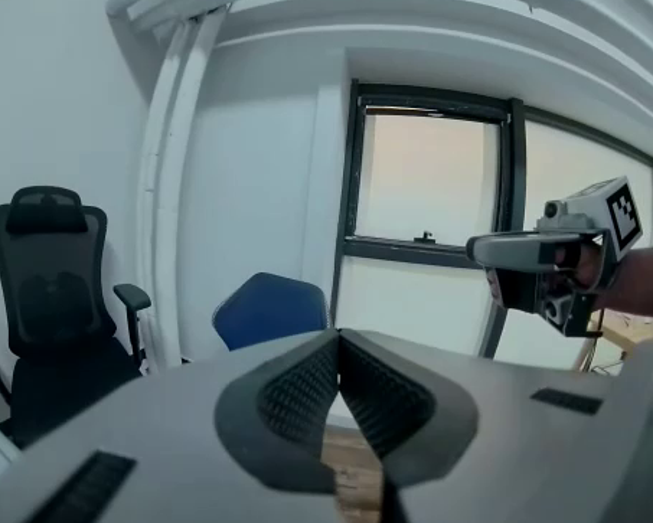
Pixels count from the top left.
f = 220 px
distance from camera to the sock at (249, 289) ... Not found
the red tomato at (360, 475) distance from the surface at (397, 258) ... Not in this picture
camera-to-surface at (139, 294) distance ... 61.5 cm
